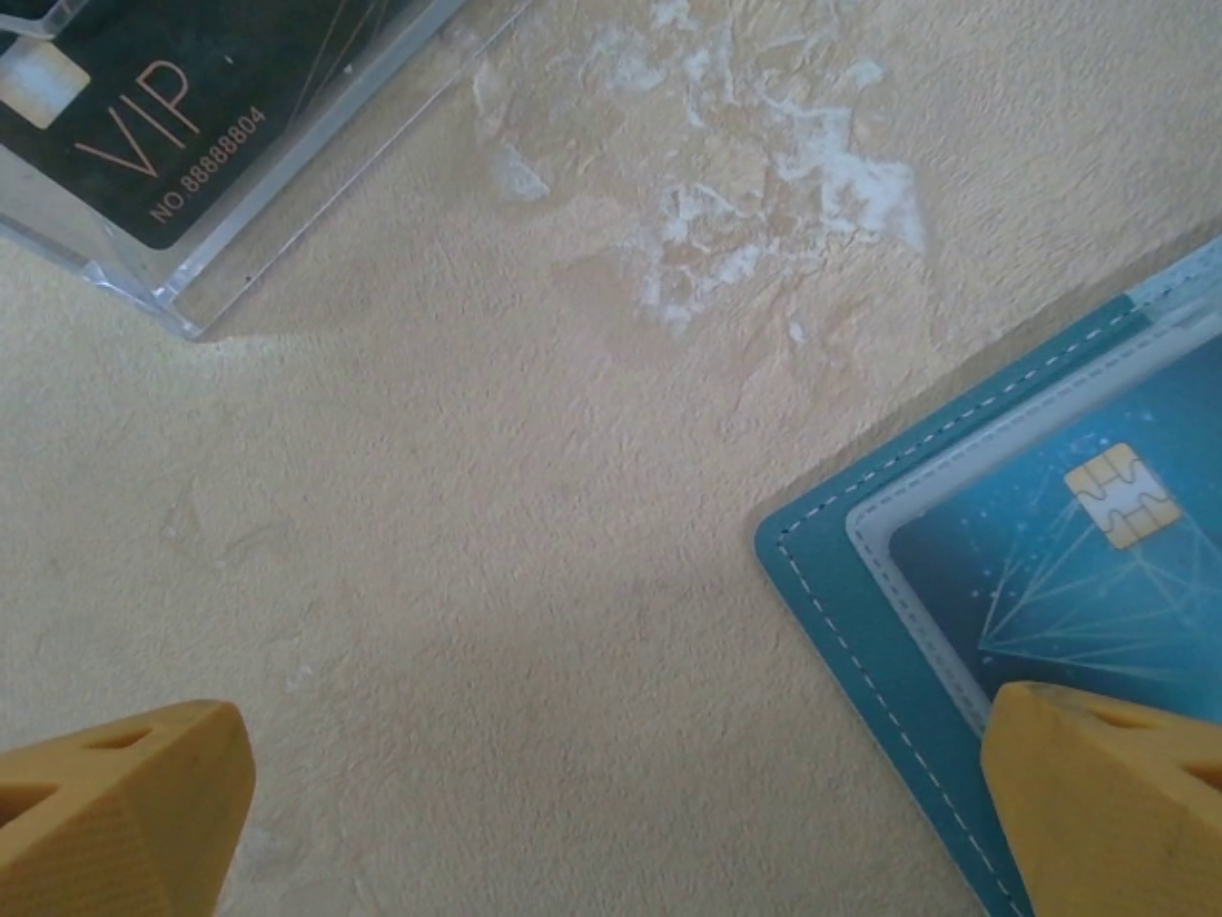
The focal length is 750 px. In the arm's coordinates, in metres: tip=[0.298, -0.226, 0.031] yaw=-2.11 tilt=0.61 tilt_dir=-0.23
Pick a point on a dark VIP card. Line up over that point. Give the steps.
Dark VIP card: pixel (155, 100)
Spot straight below the gripper: (632, 699)
Error right in the image: about -0.067 m
Error up in the image: about 0.087 m
Image right, in the arm's axes = (cos(yaw), sin(yaw)) = (cos(-2.11), sin(-2.11)) = (-0.513, -0.858)
Image up, in the arm's axes = (-sin(yaw), cos(yaw)) = (0.858, -0.513)
Move = error right * image right + error up * image up = -0.067 * (-0.513, -0.858) + 0.087 * (0.858, -0.513) = (0.109, 0.013) m
Target = tip + move = (0.298, -0.226) + (0.109, 0.013) = (0.407, -0.213) m
Distance to move = sqrt(0.109^2 + 0.013^2) = 0.110 m
Lined up before moving (within 0.02 m)? 0.110 >= 0.02, so no
